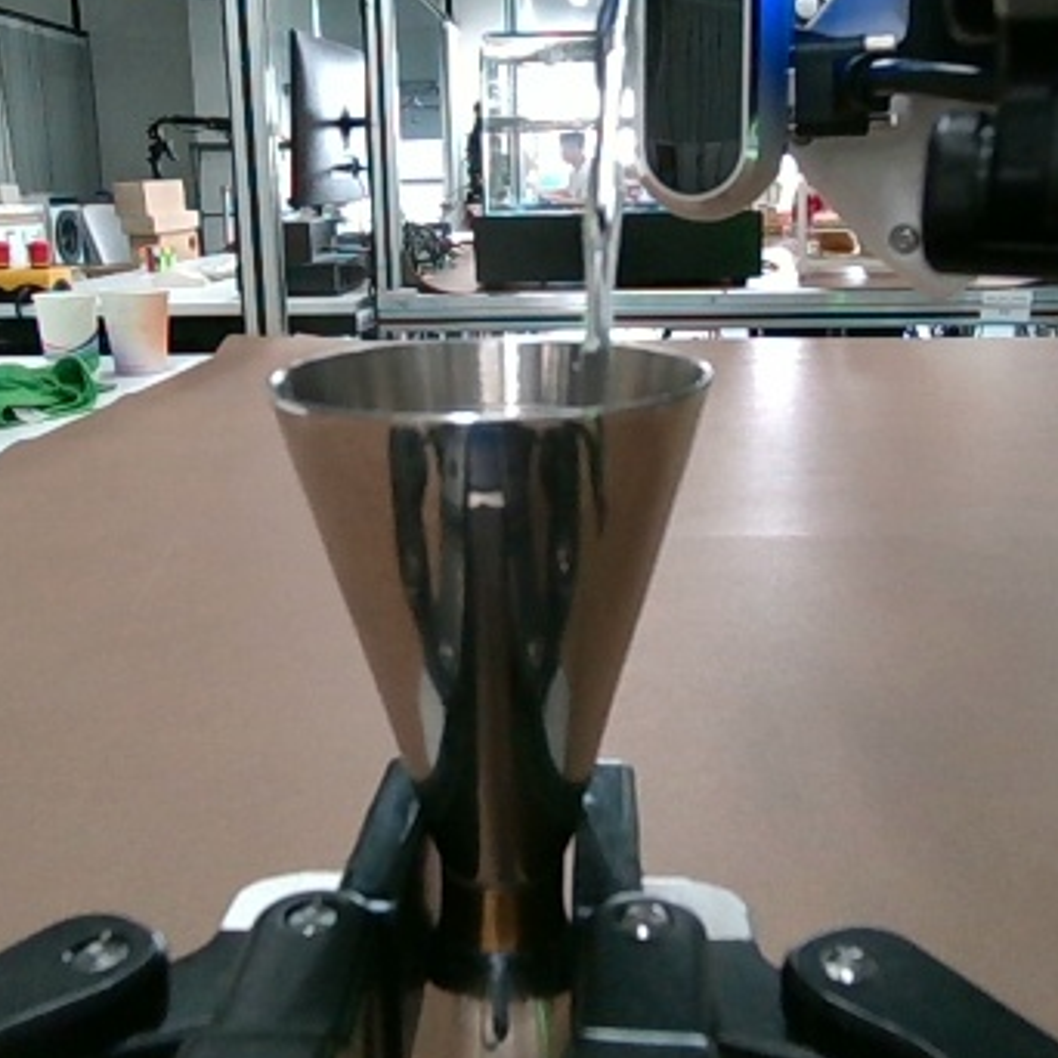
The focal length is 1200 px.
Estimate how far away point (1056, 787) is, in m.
0.368
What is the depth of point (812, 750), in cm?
39.6
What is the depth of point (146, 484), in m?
0.757
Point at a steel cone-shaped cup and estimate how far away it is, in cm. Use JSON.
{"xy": [487, 477], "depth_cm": 11.2}
